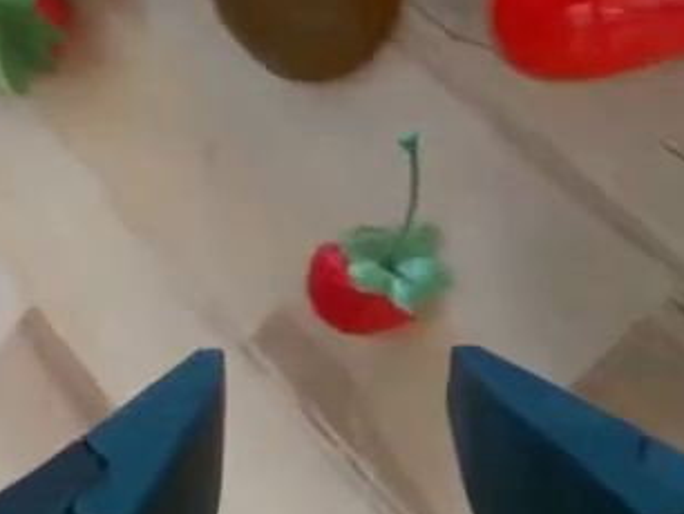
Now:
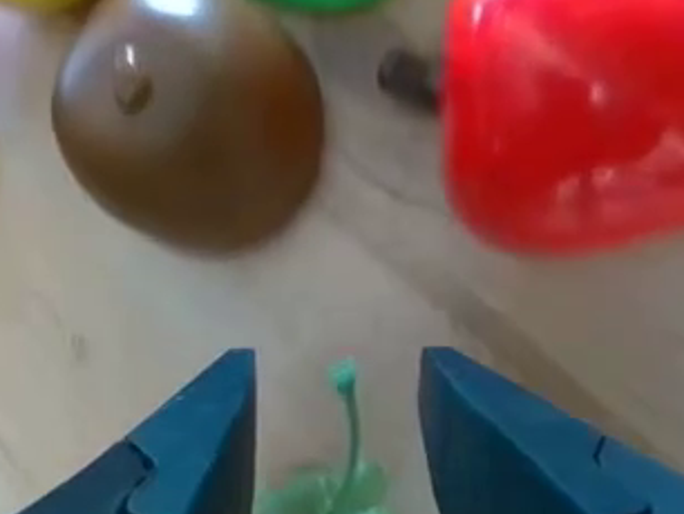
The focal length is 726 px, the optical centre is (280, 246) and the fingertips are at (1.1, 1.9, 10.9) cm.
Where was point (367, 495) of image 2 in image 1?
[419, 245]
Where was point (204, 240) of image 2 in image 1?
[312, 61]
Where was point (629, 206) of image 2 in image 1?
[626, 40]
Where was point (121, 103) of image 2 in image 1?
out of view
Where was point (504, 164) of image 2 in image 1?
[535, 6]
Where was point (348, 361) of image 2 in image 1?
[413, 128]
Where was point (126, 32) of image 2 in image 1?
out of view
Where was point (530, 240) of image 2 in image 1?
[553, 67]
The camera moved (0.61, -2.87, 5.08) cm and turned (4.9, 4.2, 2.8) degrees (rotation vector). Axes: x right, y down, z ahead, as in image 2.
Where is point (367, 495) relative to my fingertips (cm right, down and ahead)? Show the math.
In image 1: (419, 245)
Lens distortion: small
With the camera's turn undone = (419, 245) rotated by (-4.9, -4.2, -2.8) degrees = (366, 301)
Shift in y = 301 - 495 = -194 px
Pixels from centre = 301 - 246 = 55 px
Depth = (focal length * move down - pixels from centre * move ahead) / shift = (726 * (-2.87) - 55 * 5.08) / (-194) = (-2083.62 - 279.4) / (-194) = -2363.02 / (-194) = 12.2 cm
Right of the camera = (x - centre x) * depth / focal length = (367 - 280) * 12.2 / 726 = 1.5 cm
Down from the camera = (y - centre y) * depth / focal length = (495 - 246) * 12.2 / 726 = 4.2 cm
Offset = (right, down, depth) - fingertips = (1.5, 4.2, 12.2) - (1.1, 1.9, 10.9) = (0.4, 2.3, 1.3) cm
Between the fingers? no
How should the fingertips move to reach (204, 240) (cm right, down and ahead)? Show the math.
In image 1: (312, 61)
Lens distortion: small
With the camera's turn undone = (312, 61) rotated by (-4.9, -4.2, -2.8) degrees = (251, 126)
Shift in y = 126 - 240 = -114 px
Pixels from centre = 126 - 246 = -120 px
Depth = (focal length * move down - pixels from centre * move ahead) / shift = (726 * (-2.87) - (-120) * 5.08) / (-114) = (-2083.62 - (-609.6)) / (-114) = -1474.02 / (-114) = 12.9 cm
Right of the camera = (x - centre x) * depth / focal length = (204 - 280) * 12.9 / 726 = -1.4 cm
Down from the camera = (y - centre y) * depth / focal length = (240 - 246) * 12.9 / 726 = -0.1 cm
Offset = (right, down, depth) - fingertips = (-1.4, -0.1, 12.9) - (1.1, 1.9, 10.9) = (-2.5, -2.0, 2.0) cm
Between the fingers? no
